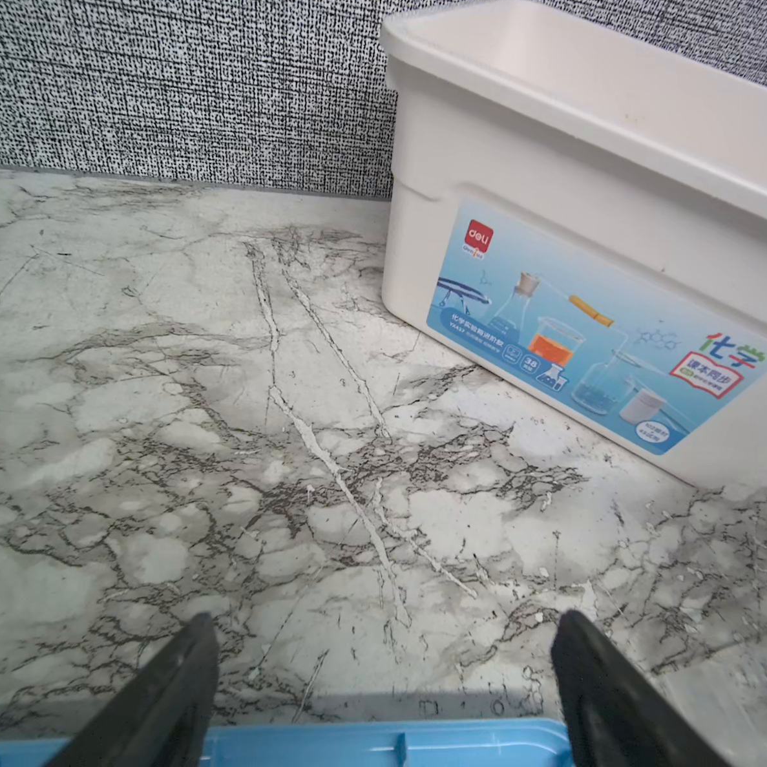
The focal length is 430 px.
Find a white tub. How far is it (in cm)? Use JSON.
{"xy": [691, 199], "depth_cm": 19.2}
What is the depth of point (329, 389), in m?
0.292
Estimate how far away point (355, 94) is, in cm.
43.3
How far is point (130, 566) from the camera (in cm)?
20.5
